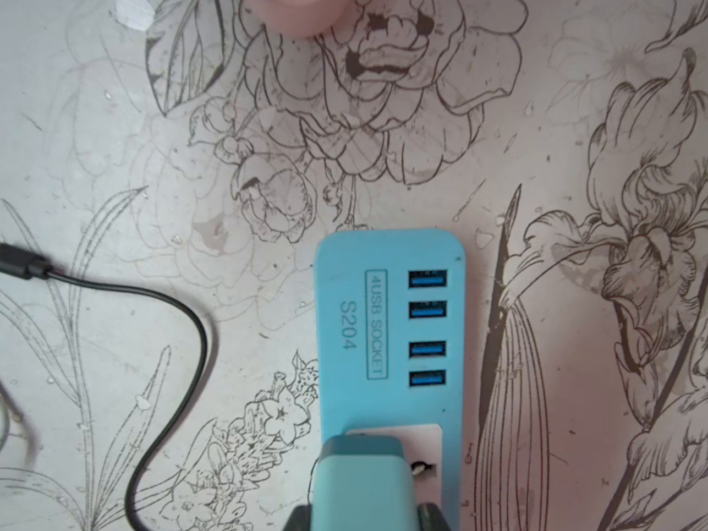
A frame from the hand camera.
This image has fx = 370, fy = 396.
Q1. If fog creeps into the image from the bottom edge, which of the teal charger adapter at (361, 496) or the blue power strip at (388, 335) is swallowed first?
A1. the teal charger adapter

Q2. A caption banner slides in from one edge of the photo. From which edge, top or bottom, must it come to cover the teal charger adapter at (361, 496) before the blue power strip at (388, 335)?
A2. bottom

